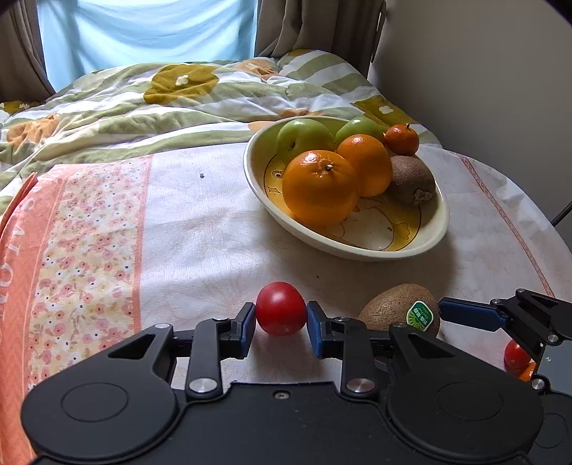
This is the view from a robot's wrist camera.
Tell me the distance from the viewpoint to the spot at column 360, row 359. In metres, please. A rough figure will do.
Depth: 0.07 metres.
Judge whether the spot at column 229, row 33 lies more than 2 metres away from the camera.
No
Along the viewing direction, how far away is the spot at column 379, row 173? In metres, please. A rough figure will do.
About 0.22 metres from the camera.
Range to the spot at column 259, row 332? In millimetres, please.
Roughly 168 millimetres.
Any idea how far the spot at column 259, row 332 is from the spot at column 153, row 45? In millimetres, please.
Roughly 1462 millimetres in a straight line.
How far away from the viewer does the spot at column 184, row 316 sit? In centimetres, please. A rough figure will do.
About 17 centimetres.
